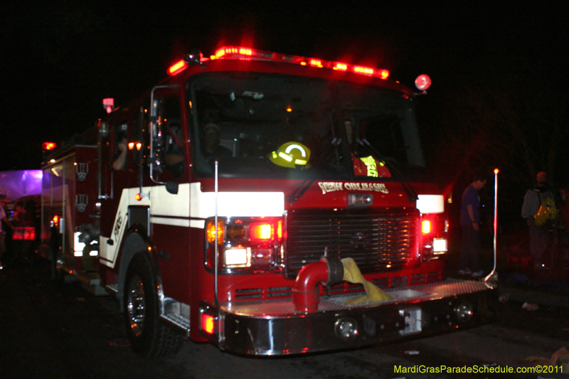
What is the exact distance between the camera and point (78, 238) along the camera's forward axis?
24.7ft

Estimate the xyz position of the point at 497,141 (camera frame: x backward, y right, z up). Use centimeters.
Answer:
(-1587, 607, 138)

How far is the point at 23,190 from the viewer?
20781 millimetres

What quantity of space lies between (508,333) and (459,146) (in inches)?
439

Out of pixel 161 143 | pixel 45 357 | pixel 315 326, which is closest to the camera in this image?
pixel 315 326

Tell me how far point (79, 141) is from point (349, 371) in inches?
185

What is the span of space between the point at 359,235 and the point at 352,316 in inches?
32.8

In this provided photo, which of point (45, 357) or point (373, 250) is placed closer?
point (373, 250)

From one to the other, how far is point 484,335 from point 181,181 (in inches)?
151

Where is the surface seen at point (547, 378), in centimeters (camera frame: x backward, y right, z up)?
(-432, 204, -147)

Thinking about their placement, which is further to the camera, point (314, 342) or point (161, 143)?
point (161, 143)

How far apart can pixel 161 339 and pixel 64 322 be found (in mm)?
2682

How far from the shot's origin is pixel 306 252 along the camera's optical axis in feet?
14.0

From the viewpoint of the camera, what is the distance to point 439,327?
14.1 feet

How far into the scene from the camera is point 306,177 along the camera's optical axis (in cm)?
444

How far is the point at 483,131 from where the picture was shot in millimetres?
15734

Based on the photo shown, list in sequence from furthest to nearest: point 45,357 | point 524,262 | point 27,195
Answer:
point 27,195
point 524,262
point 45,357

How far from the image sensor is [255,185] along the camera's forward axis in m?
4.18

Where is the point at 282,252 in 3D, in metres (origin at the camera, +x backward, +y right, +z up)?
(-4.17, -0.01, -0.47)

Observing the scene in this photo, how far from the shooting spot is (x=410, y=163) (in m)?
5.22

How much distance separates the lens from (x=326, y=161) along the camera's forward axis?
4625mm

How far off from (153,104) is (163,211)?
951 mm

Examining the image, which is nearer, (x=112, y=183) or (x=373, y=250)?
(x=373, y=250)
